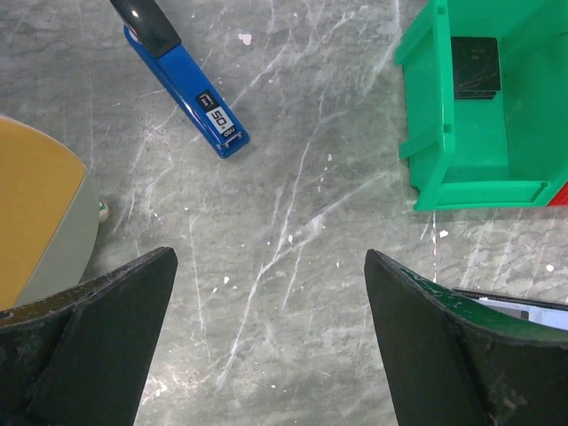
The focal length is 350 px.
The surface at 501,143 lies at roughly 34 cm from the camera.
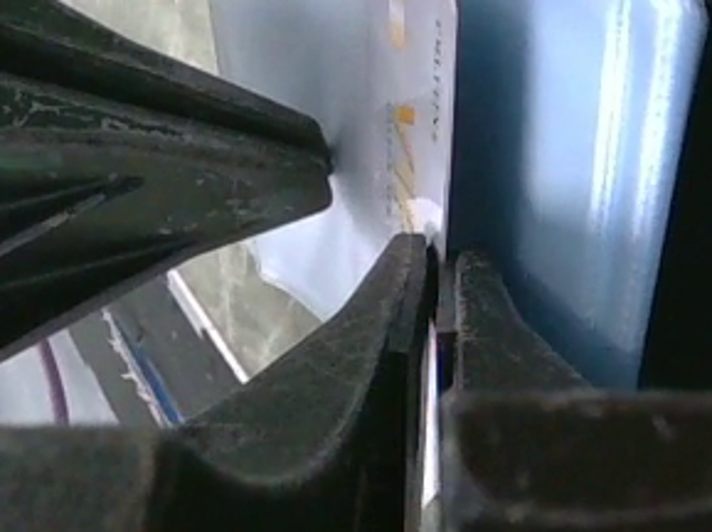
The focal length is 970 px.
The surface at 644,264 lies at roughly 12 cm from the camera.
